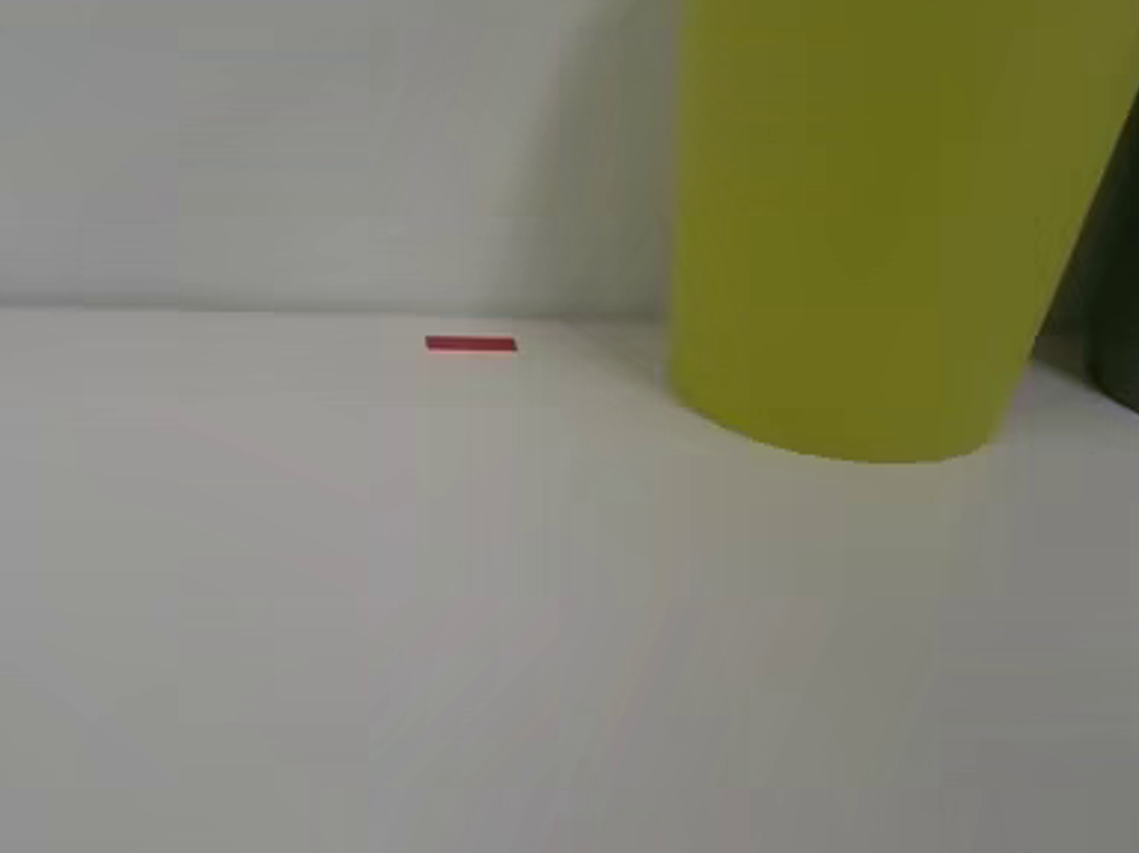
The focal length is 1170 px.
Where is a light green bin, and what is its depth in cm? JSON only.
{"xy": [905, 138], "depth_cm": 42.7}
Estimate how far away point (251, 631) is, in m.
0.364
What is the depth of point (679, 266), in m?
0.533
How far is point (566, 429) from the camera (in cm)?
51.6
